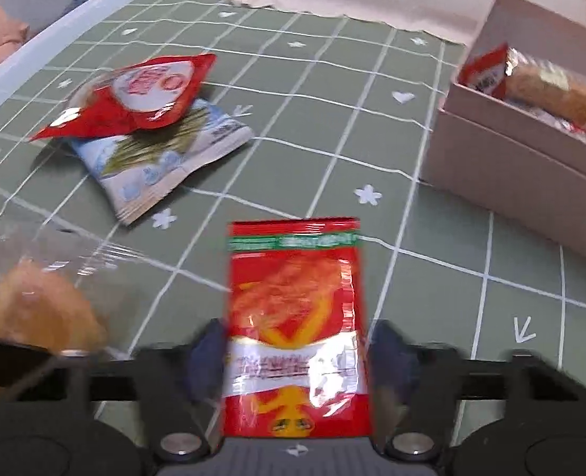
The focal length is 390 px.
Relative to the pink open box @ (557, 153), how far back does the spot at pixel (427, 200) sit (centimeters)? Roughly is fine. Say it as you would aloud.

five centimetres

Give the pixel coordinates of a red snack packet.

(296, 327)

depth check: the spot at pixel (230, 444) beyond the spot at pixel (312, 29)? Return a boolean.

false

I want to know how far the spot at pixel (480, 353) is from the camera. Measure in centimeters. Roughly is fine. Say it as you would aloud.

sixteen centimetres

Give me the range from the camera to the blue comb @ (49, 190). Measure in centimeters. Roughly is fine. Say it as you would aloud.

not visible

